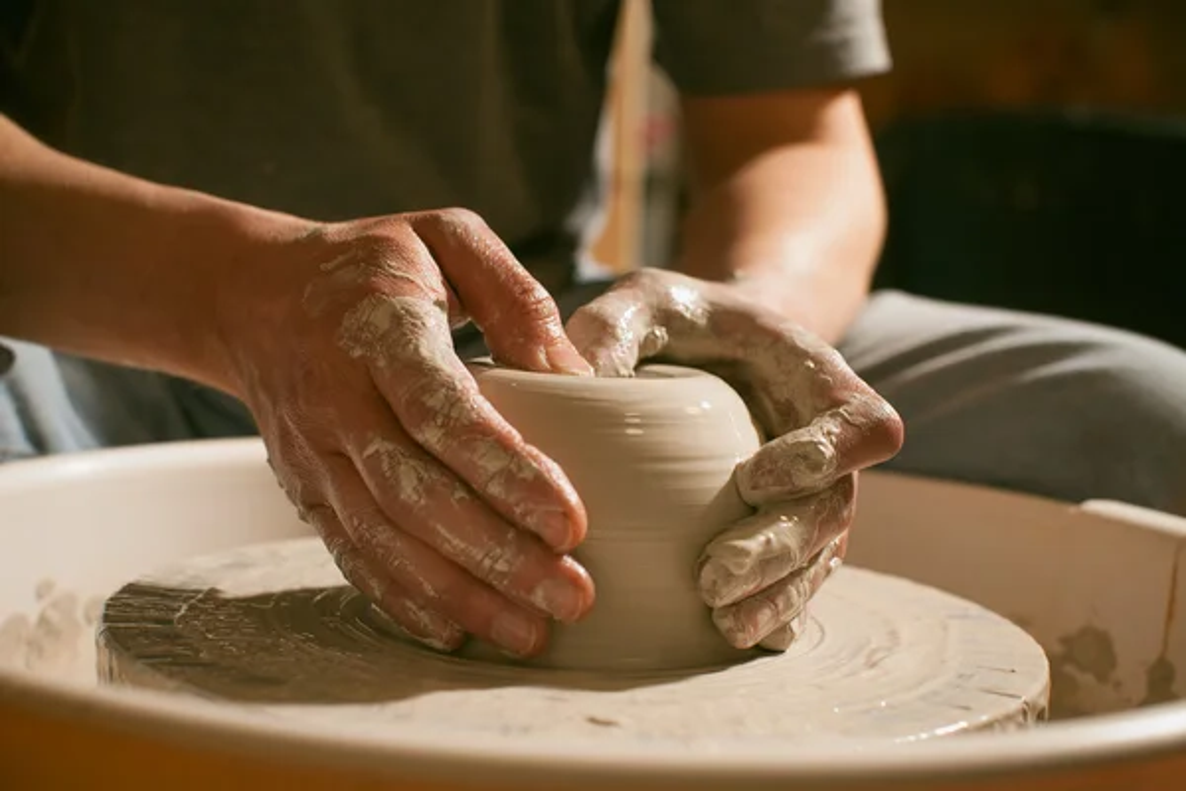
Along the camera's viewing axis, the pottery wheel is eight hundred thirty-six millimetres out.
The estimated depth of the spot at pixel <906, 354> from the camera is one thousand two hundred nine millimetres.
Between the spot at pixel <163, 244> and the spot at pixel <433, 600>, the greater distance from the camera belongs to the spot at pixel <163, 244>.
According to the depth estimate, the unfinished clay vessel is eight hundred sixty-nine millimetres from the camera.
